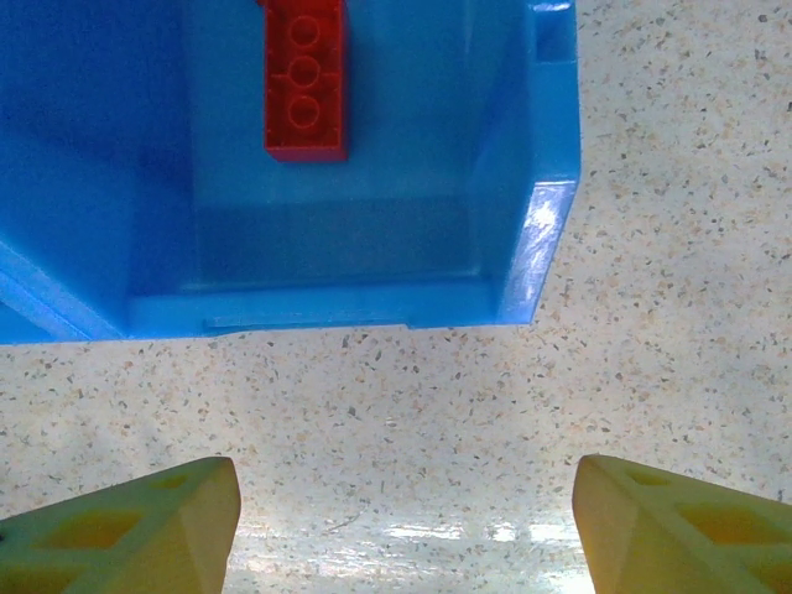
fingertips nearer the red brick or the blue tray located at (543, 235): The blue tray.
